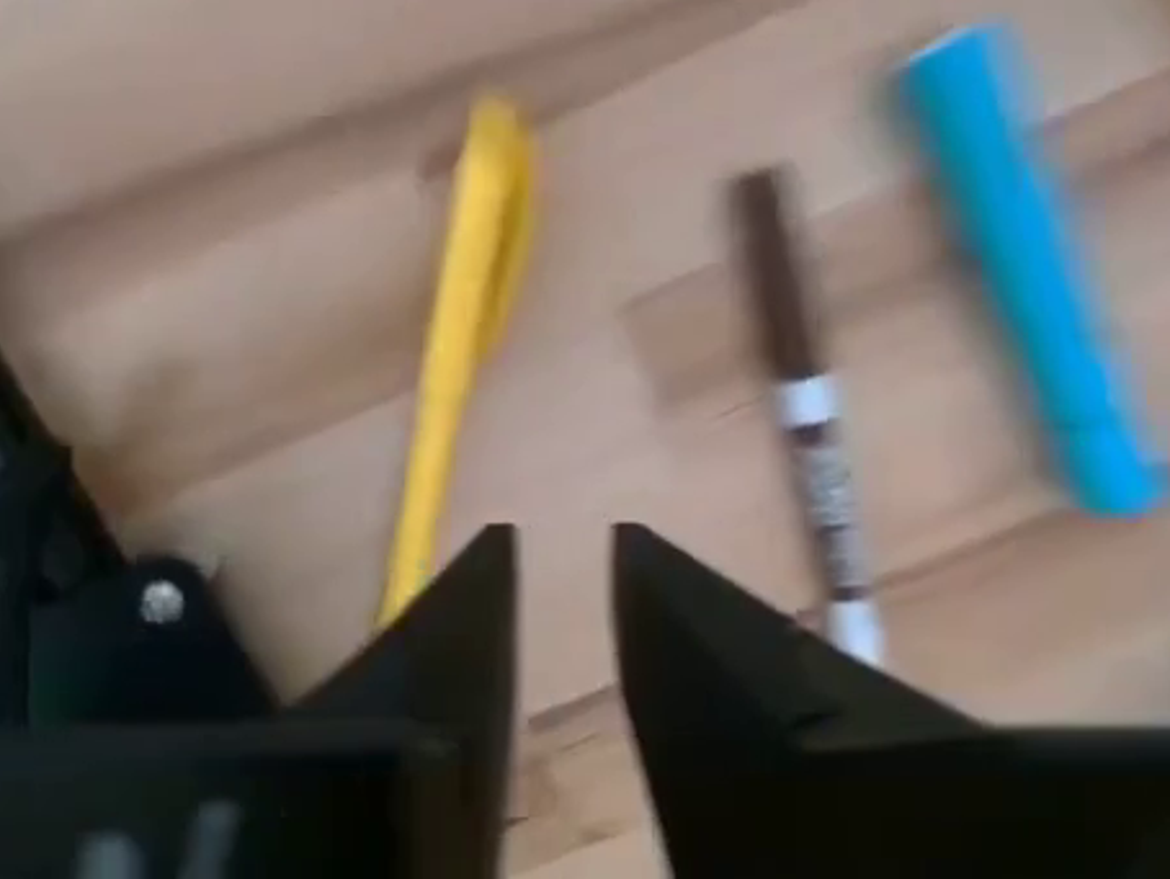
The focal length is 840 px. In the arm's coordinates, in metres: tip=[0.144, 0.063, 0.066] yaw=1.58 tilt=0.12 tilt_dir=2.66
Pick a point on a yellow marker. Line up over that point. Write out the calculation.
Yellow marker: pixel (457, 349)
Going straight down, the gripper lands at: (517, 417)
Error right in the image ≈ -0.014 m
Error up in the image ≈ 0.018 m
Image right, in the arm's axes = (cos(yaw), sin(yaw)) = (cos(1.58), sin(1.58)) = (-0.009, 1.000)
Image up, in the arm's axes = (-sin(yaw), cos(yaw)) = (-1.000, -0.009)
Move = error right × image right + error up × image up = -0.014 × (-0.009, 1.000) + 0.018 × (-1.000, -0.009) = (-0.018, -0.014) m
New position = tip + move = (0.144, 0.063) + (-0.018, -0.014) = (0.126, 0.049) m
Length of the move = √((-0.018)² + (-0.014)²) = 0.023 m
Lined up to begin with (within 0.02 m)? 0.023 ≥ 0.02, so no
